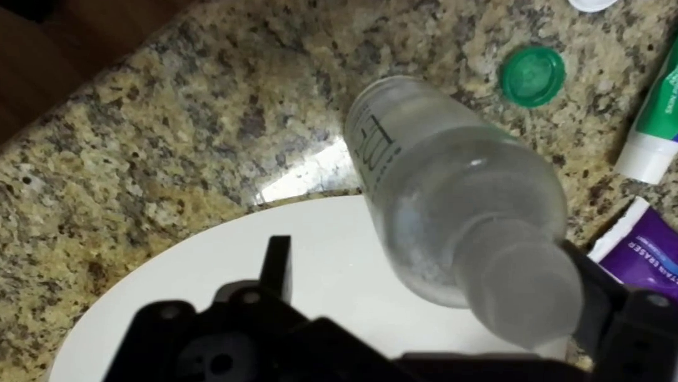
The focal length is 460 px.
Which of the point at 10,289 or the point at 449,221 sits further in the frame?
the point at 10,289

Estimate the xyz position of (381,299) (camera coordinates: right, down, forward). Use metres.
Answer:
(0.027, 0.070, 0.297)

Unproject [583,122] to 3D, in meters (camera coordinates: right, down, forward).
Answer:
(0.135, -0.038, 0.256)

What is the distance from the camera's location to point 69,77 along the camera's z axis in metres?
1.02

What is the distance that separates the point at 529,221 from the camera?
0.435 ft

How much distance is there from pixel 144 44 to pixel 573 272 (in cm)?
21.0

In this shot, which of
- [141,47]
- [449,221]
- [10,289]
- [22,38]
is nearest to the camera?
[449,221]

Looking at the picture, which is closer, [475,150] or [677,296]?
[475,150]

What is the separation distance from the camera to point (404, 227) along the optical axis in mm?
147

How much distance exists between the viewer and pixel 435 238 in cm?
13.8

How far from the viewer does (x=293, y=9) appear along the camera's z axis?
222mm

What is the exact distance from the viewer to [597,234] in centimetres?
28.4

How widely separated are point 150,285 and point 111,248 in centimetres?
3.2

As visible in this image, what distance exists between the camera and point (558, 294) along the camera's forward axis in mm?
112

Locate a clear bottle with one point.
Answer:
[433,166]

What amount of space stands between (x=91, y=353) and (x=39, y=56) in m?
0.95

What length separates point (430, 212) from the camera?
140 millimetres

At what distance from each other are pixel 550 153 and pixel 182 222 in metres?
0.21
